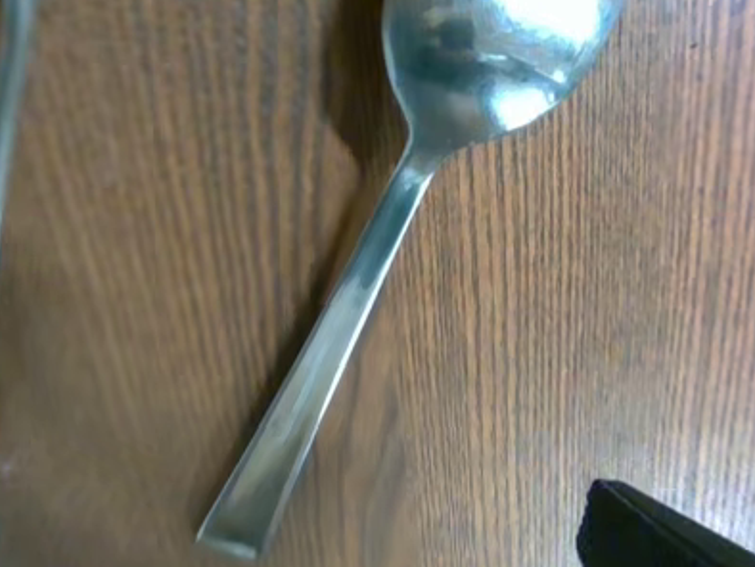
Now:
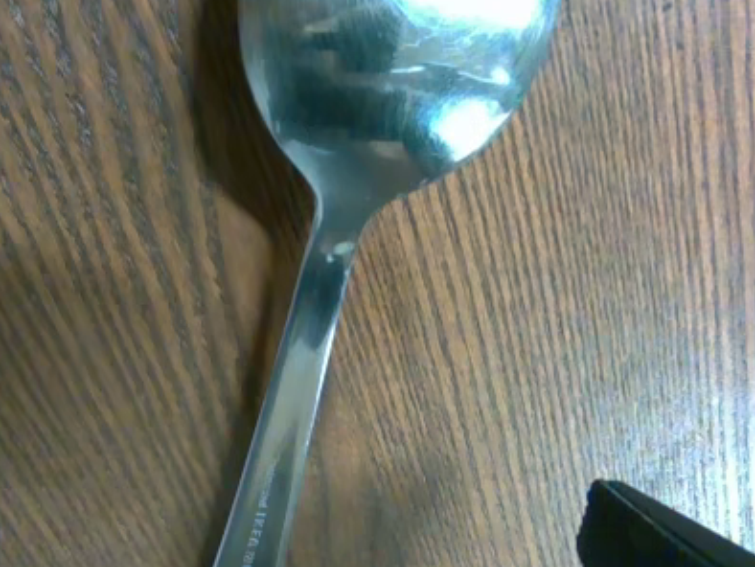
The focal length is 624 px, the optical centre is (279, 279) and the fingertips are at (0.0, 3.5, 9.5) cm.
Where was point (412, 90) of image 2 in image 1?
[494, 72]
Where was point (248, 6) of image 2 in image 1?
out of view
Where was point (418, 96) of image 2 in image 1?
[497, 76]
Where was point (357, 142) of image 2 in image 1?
[449, 96]
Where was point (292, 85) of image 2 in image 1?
[413, 46]
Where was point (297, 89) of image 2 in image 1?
[416, 50]
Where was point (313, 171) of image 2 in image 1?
[411, 111]
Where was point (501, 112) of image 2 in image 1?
[554, 100]
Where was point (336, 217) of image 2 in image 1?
[421, 148]
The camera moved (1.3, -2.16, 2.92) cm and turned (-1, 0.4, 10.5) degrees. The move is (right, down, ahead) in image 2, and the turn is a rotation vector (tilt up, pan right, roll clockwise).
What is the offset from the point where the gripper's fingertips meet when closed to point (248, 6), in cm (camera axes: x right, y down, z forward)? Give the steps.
Same point in image 1: out of view, so can't triangulate
Depth: about 7.7 cm
Right of the camera = (x - centre x) * depth / focal length = (248 - 279) * 7.7 / 624 = -0.4 cm
Down from the camera = (y - centre y) * depth / focal length = (6 - 279) * 7.7 / 624 = -3.4 cm
Offset = (right, down, depth) - fingertips = (-0.4, -3.4, 7.7) - (0.0, 3.5, 9.5) = (-0.4, -6.9, -1.8) cm
If I closed now, would that point be between the fingertips? no
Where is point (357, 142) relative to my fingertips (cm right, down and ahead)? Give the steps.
Same point in image 1: (449, 96)
Lens distortion: small
With the camera's turn undone = (449, 96) rotated by (1, -0.4, -10.5) degrees = (408, 57)
Disparity in y = 57 - 142 = -85 px
Pixels from centre = 57 - 279 = -222 px
Depth = (focal length * move down - pixels from centre * move ahead) / disparity = (624 * (-2.16) - (-222) * 2.92) / (-85) = (-1347.84 - (-648.24)) / (-85) = -699.6 / (-85) = 8.2 cm
Right of the camera = (x - centre x) * depth / focal length = (357 - 279) * 8.2 / 624 = 1.0 cm
Down from the camera = (y - centre y) * depth / focal length = (142 - 279) * 8.2 / 624 = -1.8 cm
Offset = (right, down, depth) - fingertips = (1.0, -1.8, 8.2) - (0.0, 3.5, 9.5) = (1.0, -5.3, -1.3) cm
If I closed now, would that point be between the fingertips? no
